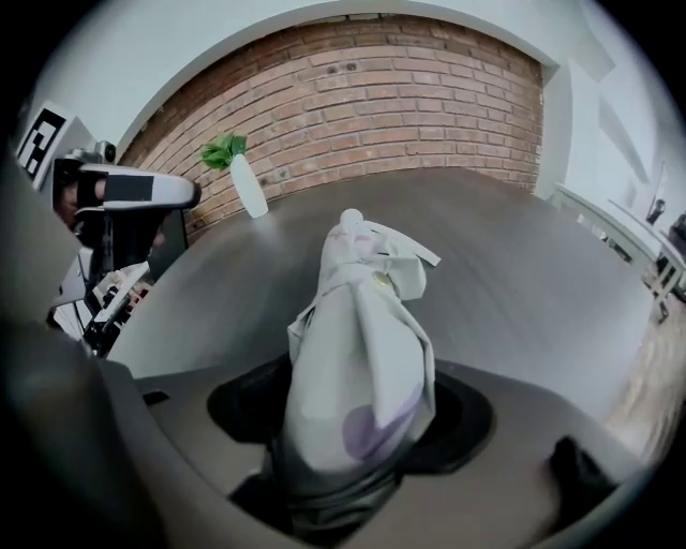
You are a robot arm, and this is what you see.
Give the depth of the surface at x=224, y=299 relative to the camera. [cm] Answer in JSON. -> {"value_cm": 20.3}
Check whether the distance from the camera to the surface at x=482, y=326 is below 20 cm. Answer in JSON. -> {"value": true}
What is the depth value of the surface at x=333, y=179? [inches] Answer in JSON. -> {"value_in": 25.1}
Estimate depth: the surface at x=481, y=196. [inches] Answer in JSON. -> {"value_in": 11.5}
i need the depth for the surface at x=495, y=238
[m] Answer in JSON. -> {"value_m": 0.181}
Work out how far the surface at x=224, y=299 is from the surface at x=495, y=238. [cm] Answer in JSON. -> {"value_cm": 40.5}
